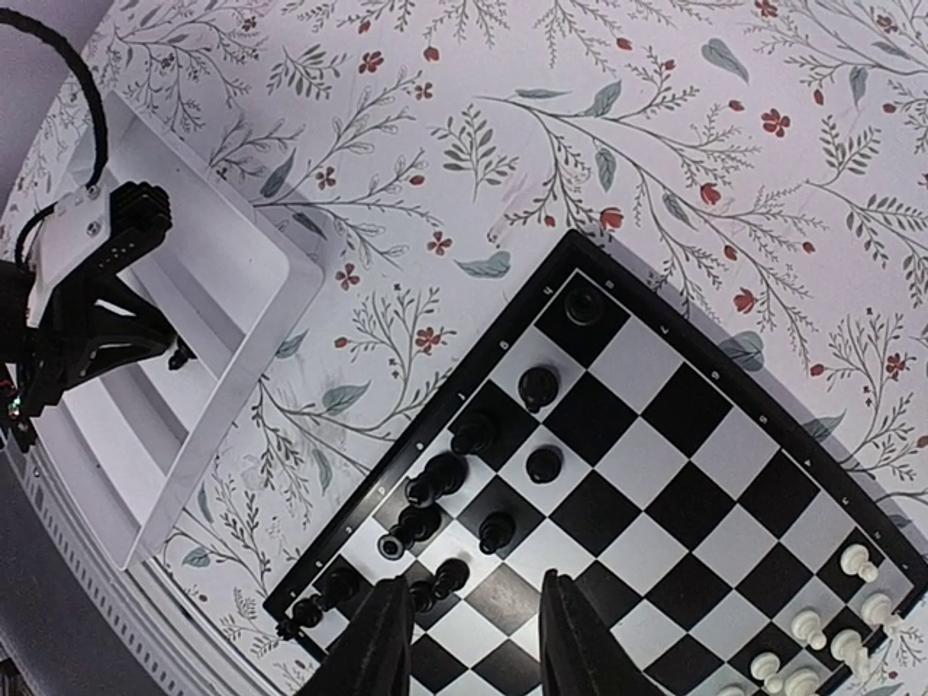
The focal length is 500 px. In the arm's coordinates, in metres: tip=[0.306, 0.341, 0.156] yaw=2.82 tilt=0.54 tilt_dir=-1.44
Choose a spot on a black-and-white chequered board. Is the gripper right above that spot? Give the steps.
Black-and-white chequered board: at (698, 515)
Going straight down, the gripper lands at: (542, 472)
Gap right in the picture: about 0.073 m
Gap up in the picture: about -0.023 m
Picture right, in the arm's axes = (cos(yaw), sin(yaw)) = (cos(2.82), sin(2.82)) = (-0.949, 0.316)
Picture up, in the arm's axes = (-sin(yaw), cos(yaw)) = (-0.316, -0.949)
Move = gap right * picture right + gap up * picture up = 0.073 * (-0.949, 0.316) + (-0.023) * (-0.316, -0.949) = (-0.062, 0.045) m
Goal = tip + move = (0.306, 0.341) + (-0.062, 0.045) = (0.244, 0.386) m
Distance to move = sqrt((-0.062)^2 + 0.045^2) = 0.077 m
Lined up (within 0.02 m)? 0.077 >= 0.02, so no
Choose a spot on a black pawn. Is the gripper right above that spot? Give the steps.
Black pawn: at (442, 477)
Going straight down, the gripper lands at: (542, 472)
Gap right in the picture: about -0.044 m
Gap up in the picture: about -0.003 m
Picture right, in the arm's axes = (cos(yaw), sin(yaw)) = (cos(2.82), sin(2.82)) = (-0.949, 0.316)
Picture up, in the arm's axes = (-sin(yaw), cos(yaw)) = (-0.316, -0.949)
Move = gap right * picture right + gap up * picture up = -0.044 * (-0.949, 0.316) + (-0.003) * (-0.316, -0.949) = (0.043, -0.011) m
Goal = tip + move = (0.306, 0.341) + (0.043, -0.011) = (0.349, 0.330) m
Distance to move = sqrt(0.043^2 + (-0.011)^2) = 0.044 m
Lined up (within 0.02 m)? 0.044 >= 0.02, so no
